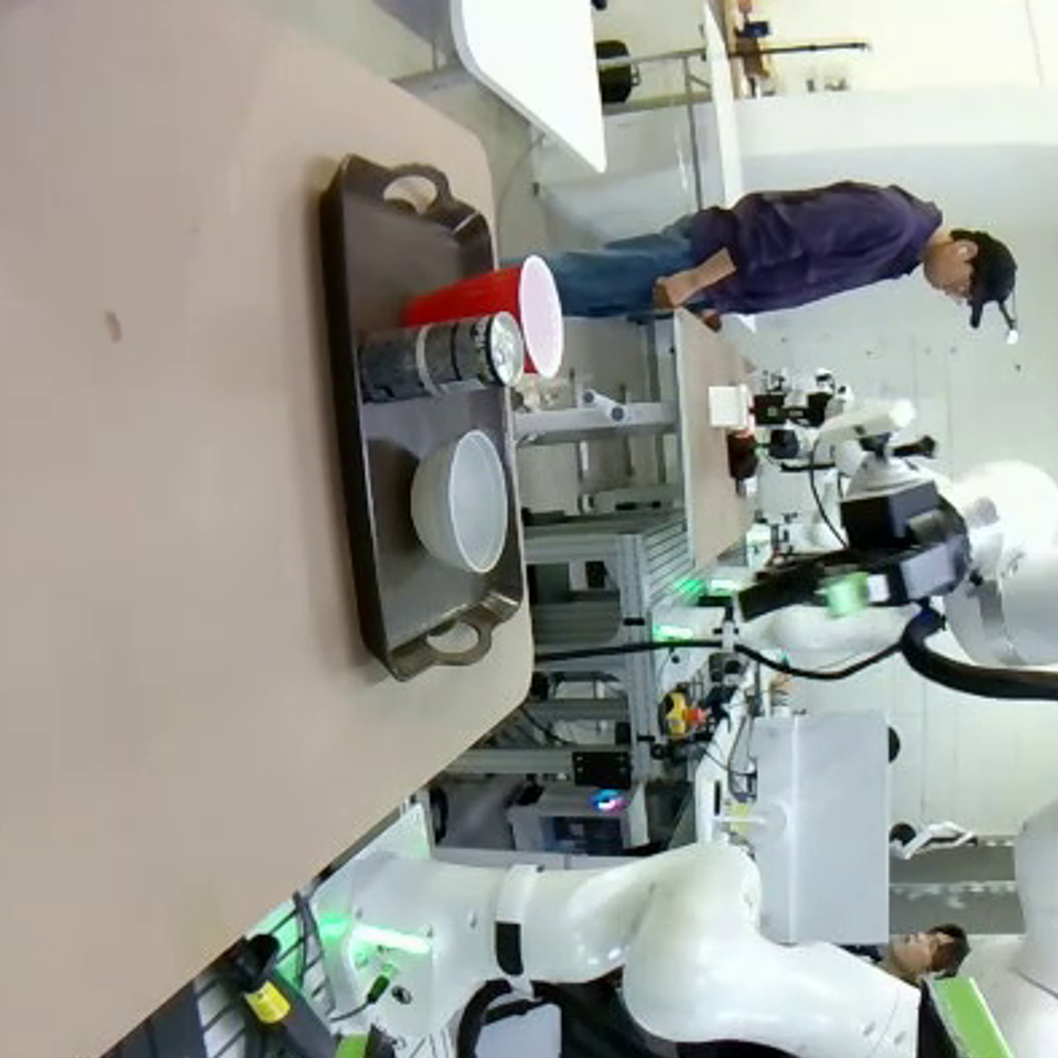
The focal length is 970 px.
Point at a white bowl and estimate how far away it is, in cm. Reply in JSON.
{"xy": [457, 490], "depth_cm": 80.5}
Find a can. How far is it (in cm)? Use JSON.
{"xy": [433, 361], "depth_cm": 63.7}
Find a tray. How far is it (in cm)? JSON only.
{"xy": [390, 253], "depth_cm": 71.3}
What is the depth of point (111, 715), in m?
0.443
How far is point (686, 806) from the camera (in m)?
2.189
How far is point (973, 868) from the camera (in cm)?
400.3
